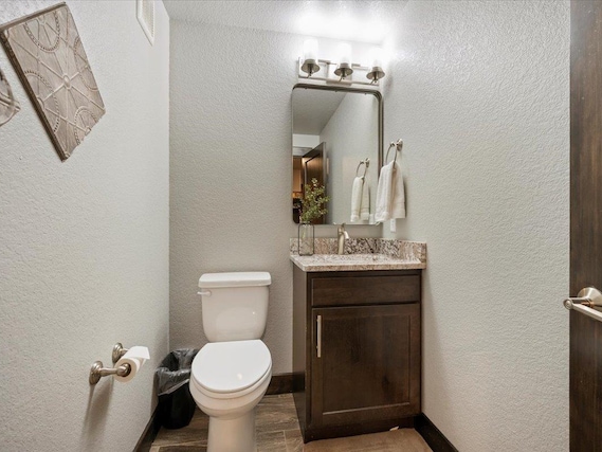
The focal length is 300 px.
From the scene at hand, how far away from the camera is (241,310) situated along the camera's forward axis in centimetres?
183

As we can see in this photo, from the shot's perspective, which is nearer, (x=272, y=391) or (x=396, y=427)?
(x=396, y=427)

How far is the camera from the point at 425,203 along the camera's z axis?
1.62 m

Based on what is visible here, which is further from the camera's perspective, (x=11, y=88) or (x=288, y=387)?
(x=288, y=387)

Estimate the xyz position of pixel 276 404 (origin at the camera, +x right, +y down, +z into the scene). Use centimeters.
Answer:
(-15, 113, 192)

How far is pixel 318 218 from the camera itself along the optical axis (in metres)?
2.17

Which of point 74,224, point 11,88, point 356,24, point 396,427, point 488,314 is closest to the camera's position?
point 11,88

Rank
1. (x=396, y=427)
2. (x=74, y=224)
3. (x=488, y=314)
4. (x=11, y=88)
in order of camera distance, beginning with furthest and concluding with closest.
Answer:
(x=396, y=427), (x=488, y=314), (x=74, y=224), (x=11, y=88)

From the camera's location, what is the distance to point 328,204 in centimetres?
217

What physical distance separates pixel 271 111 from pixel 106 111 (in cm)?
119

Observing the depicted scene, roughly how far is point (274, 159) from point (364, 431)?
1.73 meters

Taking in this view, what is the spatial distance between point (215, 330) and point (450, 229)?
1.42 meters

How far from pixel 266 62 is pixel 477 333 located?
6.71 ft

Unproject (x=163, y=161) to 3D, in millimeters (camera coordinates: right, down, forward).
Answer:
(-836, -393, 1872)

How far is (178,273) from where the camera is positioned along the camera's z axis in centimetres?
201

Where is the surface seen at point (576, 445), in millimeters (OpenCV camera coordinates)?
(665, 529, 703)

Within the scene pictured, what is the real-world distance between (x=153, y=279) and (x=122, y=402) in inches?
23.7

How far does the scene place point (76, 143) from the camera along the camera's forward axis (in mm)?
911

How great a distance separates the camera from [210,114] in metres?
2.05

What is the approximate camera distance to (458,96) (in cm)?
134

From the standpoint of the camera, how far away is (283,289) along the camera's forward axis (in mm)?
2100

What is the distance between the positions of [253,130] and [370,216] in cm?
102
